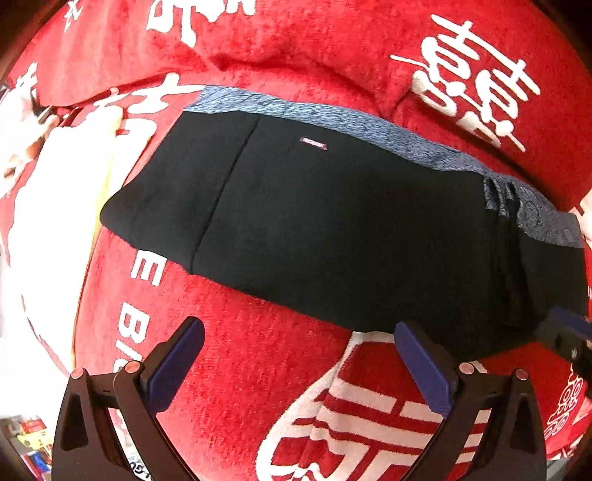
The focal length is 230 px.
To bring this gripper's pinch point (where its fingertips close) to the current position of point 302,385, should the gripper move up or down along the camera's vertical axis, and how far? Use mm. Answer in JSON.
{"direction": "down", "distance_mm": 71}

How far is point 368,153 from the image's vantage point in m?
0.181

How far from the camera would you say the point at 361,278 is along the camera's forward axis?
156 millimetres

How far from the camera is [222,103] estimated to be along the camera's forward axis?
0.586 feet

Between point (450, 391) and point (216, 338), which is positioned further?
point (216, 338)

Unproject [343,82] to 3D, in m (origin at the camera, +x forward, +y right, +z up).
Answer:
(0.214, 0.054, 0.202)

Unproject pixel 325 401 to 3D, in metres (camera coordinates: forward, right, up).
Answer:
(0.158, 0.022, -0.123)

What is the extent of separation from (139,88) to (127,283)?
364 mm

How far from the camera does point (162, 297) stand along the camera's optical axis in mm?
162

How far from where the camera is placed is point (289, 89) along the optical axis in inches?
9.00

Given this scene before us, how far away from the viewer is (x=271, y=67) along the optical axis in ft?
0.718

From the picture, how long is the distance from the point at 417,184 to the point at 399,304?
0.106m

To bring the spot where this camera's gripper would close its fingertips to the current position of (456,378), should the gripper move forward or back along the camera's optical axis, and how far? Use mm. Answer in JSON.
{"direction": "back", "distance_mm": 73}

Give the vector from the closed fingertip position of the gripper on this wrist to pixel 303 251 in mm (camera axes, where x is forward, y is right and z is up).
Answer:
(28, 4, 35)

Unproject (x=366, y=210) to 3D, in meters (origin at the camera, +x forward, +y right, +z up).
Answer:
(0.166, 0.052, 0.031)

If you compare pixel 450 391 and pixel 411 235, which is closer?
pixel 450 391

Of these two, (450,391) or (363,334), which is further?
(363,334)

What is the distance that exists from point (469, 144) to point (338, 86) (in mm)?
187

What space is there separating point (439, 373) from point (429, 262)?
0.112m

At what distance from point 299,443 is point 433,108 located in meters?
0.368

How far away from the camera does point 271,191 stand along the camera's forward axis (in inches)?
6.45

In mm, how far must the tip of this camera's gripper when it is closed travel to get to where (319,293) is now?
28

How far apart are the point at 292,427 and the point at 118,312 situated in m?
0.185

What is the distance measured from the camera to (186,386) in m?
0.149

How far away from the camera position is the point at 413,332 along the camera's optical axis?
91 millimetres
